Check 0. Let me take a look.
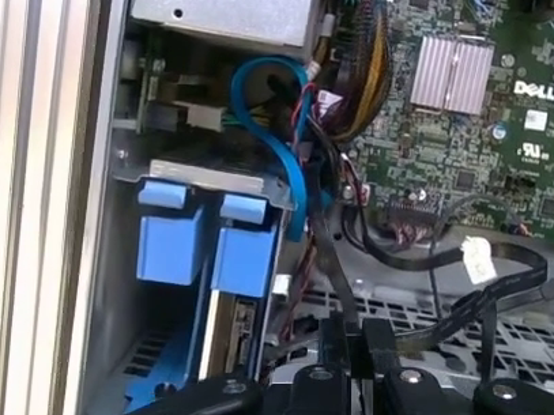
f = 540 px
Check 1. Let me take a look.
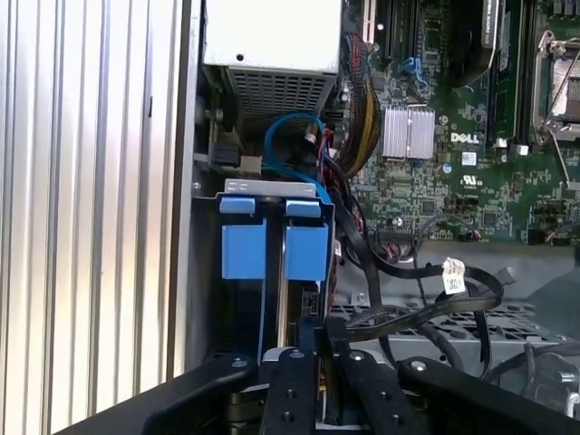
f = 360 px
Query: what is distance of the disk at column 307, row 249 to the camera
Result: 175 millimetres
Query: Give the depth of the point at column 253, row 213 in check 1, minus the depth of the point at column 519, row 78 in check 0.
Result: -146 millimetres
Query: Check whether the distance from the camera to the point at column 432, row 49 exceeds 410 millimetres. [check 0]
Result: no
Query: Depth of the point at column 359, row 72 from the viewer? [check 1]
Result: 231 millimetres
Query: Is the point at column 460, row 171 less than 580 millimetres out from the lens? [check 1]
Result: yes
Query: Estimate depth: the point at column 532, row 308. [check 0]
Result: 359 millimetres
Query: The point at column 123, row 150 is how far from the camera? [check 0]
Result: 212 millimetres
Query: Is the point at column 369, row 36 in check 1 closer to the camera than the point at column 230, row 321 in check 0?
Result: no
